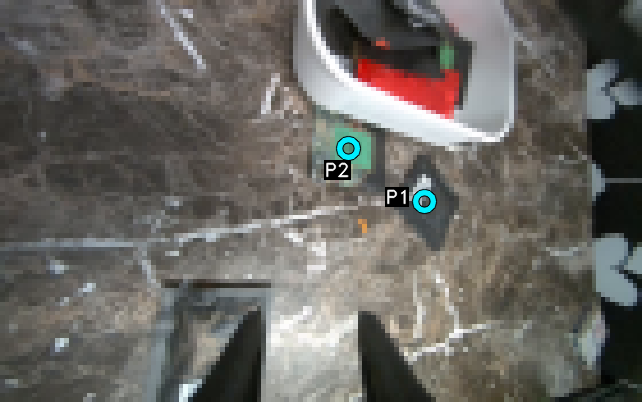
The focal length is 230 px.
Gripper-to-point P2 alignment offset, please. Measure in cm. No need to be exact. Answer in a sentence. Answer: For the TCP to aim directly at point P2, the required in-plane correction is 3 cm to the right and 3 cm up.
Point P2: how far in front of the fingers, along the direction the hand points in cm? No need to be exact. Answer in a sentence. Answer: Projected onto the approach axis, the distance from the fingertips to point P2 comes to 16 cm.
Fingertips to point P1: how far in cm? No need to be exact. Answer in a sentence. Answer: The Euclidean distance from the gripper fingertips to point P1 is 22 cm.
